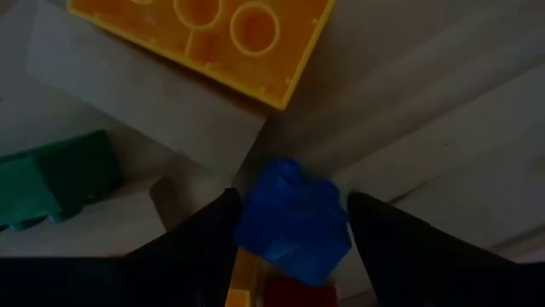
Which way — right or left — should the gripper move to back off from the green brick located at 51,180?
right

Tell me which is closer to the gripper's fingertips, the small blue brick located at 294,217 or the orange brick located at 205,35.
the small blue brick

Measured from the green brick located at 51,180, is the orange brick located at 205,35 up or down in the camera frame?
up

